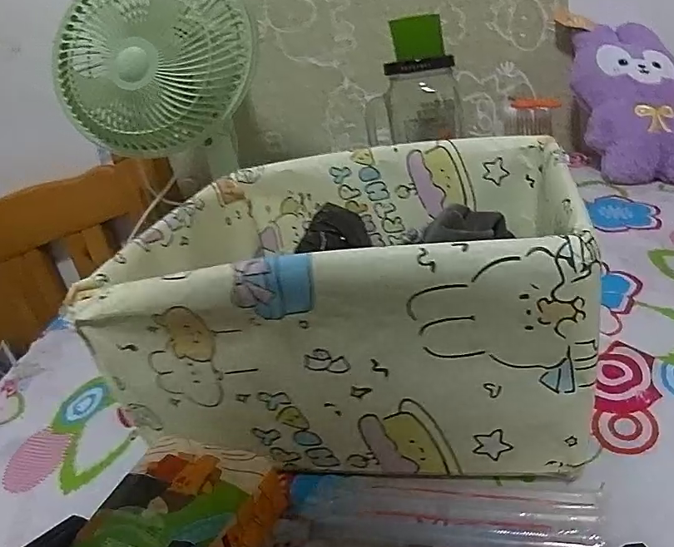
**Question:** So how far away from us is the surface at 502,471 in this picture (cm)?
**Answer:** It's 16.7cm away.

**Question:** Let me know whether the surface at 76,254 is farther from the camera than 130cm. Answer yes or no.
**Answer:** No

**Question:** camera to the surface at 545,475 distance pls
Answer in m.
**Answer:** That's 0.167m.

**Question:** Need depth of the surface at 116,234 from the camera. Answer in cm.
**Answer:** Looks like 78.9cm.

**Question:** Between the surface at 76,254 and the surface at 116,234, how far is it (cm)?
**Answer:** Somewhere around 8.6cm.

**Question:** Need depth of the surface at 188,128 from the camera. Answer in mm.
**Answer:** Roughly 489mm.

